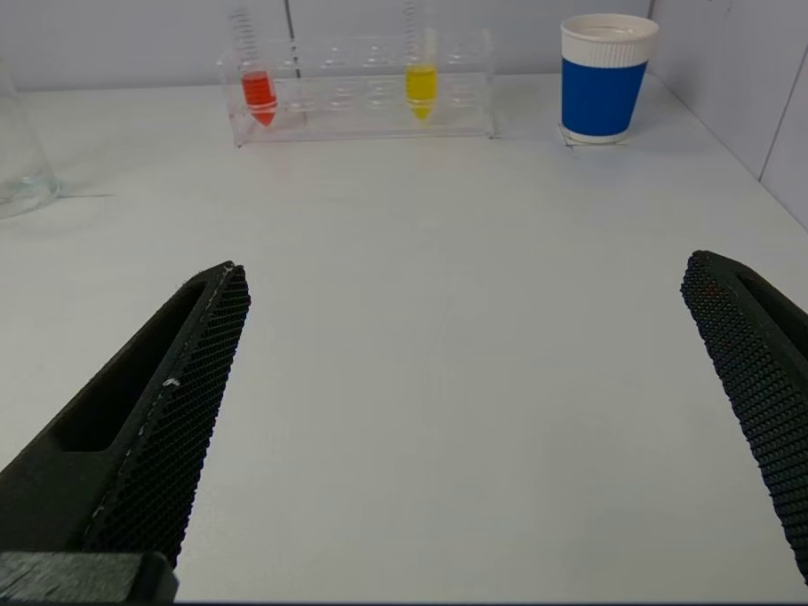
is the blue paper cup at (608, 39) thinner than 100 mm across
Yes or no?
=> Yes
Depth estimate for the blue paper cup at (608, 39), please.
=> 440 mm
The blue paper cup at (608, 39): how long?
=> 107 mm
